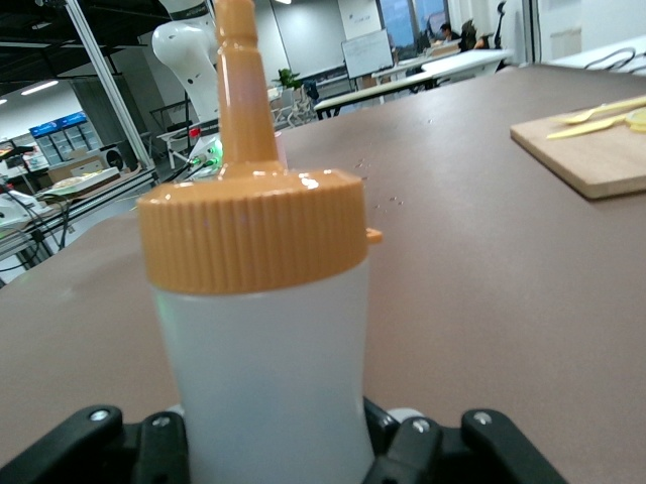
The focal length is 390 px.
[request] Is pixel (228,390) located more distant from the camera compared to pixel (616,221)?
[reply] no
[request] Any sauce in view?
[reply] yes
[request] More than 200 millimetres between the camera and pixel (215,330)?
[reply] no
